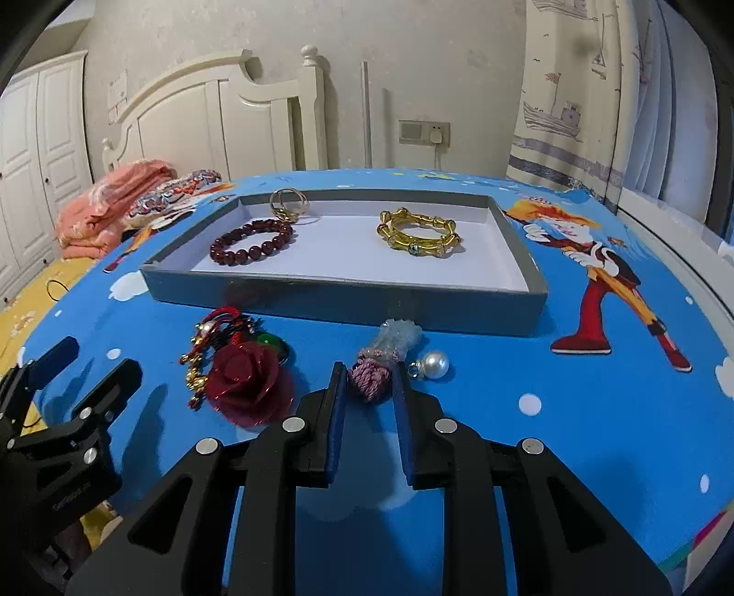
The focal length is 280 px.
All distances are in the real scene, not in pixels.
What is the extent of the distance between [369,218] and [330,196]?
0.05m

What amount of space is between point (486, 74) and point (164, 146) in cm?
142.5

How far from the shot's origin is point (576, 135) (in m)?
0.45

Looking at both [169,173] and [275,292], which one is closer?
[275,292]

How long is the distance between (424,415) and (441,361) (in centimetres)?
4.3

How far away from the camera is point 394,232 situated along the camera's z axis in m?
0.23

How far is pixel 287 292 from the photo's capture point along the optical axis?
0.16m

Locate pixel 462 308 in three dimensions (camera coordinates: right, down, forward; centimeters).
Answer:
(4.9, 0.3, 14.3)

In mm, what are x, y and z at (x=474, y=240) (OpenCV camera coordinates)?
(96, -57, 241)

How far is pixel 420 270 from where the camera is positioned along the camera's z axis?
205 mm

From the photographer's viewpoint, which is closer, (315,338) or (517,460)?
(517,460)

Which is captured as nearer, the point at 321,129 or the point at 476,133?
the point at 476,133

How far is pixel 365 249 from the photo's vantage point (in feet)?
0.77

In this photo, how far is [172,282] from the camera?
17.2 centimetres

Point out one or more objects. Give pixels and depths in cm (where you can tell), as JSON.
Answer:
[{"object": "gold bangle", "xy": [418, 234]}, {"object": "pearl charm", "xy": [434, 365], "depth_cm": 12.6}, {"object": "pink-and-pale beaded ornament", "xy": [383, 362], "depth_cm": 12.4}, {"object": "grey tray", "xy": [349, 303], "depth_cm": 15.4}, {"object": "blue cloth", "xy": [505, 413], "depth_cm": 11.3}, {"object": "dark red bead bracelet", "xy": [253, 241]}]

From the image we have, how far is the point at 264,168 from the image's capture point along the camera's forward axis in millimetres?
977

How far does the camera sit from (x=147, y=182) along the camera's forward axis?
2.926 feet

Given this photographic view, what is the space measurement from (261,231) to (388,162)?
78.9 cm
